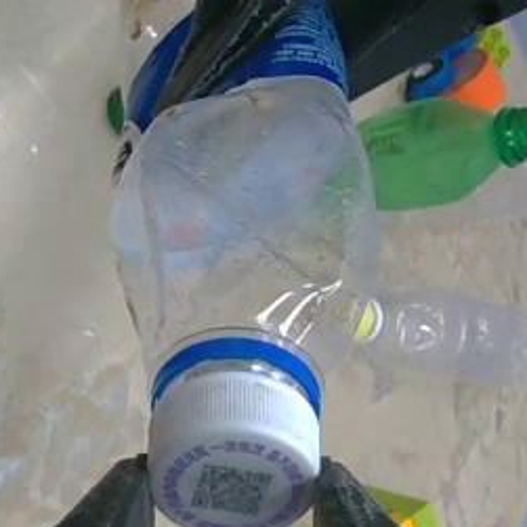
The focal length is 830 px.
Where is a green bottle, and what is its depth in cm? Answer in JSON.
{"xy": [437, 148], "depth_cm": 45.2}
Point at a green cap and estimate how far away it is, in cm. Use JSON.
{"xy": [521, 129], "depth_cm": 43.0}
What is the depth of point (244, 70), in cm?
19.8
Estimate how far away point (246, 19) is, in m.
0.200
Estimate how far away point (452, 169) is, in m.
0.455
